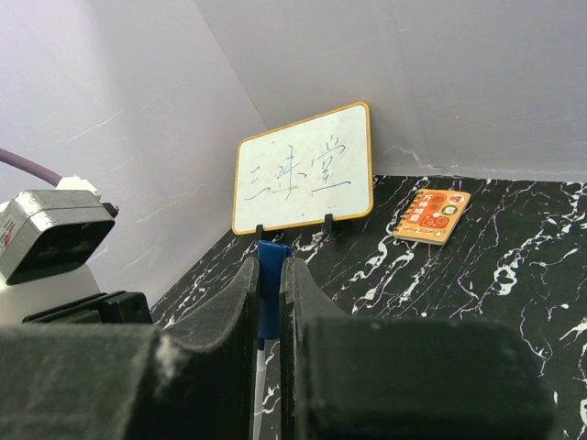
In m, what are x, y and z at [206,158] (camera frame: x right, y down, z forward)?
(-0.190, -0.142, 0.787)

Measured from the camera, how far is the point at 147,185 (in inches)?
28.18

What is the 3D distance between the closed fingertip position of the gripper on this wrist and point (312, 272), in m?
0.425

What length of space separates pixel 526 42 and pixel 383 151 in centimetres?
28.8

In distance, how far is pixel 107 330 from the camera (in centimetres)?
3.2

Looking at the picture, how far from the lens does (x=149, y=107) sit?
699mm

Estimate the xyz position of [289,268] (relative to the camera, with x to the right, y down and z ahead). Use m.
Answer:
(-0.002, 0.016, 0.125)

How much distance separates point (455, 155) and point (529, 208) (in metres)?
0.156

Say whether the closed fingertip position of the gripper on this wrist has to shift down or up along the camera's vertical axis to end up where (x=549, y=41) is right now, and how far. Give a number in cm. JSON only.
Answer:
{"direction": "up", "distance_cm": 22.3}

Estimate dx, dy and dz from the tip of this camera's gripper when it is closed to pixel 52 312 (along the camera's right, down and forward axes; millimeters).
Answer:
(-112, 27, 28)

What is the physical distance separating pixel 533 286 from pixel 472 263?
71 mm

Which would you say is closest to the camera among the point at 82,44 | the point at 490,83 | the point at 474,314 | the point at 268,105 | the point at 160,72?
the point at 474,314

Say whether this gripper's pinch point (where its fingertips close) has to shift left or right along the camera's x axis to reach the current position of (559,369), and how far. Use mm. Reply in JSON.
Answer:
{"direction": "right", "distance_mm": 31}

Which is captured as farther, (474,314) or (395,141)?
(395,141)

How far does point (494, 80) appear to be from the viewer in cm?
46.9

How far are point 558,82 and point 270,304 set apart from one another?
1.547 feet

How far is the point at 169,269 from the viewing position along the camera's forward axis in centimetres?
76.6

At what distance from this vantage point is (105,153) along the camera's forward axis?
0.660 m

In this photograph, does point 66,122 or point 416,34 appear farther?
point 66,122

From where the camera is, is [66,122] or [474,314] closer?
[474,314]

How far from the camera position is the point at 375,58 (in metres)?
0.564

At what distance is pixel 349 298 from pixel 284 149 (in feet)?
1.110

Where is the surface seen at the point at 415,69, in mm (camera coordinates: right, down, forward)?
(181, -229, 532)

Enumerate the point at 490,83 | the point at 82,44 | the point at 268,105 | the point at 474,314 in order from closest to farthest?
the point at 474,314 → the point at 490,83 → the point at 82,44 → the point at 268,105

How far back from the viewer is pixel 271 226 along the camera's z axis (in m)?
0.671

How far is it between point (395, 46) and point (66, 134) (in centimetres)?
56.2

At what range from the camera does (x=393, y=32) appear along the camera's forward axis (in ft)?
1.702
